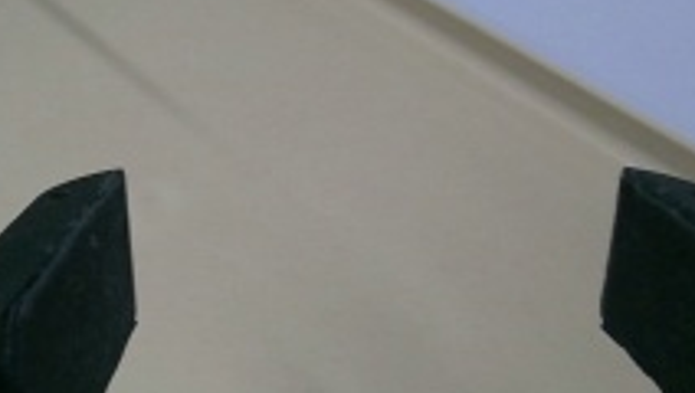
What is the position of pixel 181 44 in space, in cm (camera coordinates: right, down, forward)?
(-6.5, -6.0, 27.5)

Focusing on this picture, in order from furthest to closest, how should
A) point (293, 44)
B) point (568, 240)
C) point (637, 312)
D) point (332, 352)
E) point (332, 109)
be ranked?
point (293, 44)
point (332, 109)
point (568, 240)
point (332, 352)
point (637, 312)

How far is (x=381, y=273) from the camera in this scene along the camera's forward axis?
21.0cm

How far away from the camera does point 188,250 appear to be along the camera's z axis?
0.21m

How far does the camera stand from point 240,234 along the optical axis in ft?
0.72

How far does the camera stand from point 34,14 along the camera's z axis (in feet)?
0.94

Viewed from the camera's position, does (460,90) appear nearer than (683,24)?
Yes

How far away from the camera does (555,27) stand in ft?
0.94

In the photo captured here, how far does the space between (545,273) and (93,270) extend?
0.508ft

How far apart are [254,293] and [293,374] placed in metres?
0.03

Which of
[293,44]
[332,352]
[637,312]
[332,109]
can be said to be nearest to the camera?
[637,312]

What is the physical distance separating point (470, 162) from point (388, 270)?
0.05 m

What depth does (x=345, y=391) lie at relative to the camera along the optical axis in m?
0.19

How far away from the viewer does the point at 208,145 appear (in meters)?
0.24

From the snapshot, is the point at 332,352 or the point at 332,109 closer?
the point at 332,352

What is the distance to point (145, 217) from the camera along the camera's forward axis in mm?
222

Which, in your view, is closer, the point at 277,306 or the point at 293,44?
the point at 277,306

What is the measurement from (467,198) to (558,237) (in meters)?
0.03

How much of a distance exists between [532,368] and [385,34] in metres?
0.14

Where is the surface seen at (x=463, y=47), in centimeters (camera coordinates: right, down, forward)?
(4.3, -5.6, 26.9)

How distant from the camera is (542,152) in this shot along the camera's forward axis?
9.44 inches

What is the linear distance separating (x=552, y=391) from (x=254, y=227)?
96mm

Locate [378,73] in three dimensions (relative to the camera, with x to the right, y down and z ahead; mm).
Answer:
(11, -46, 264)
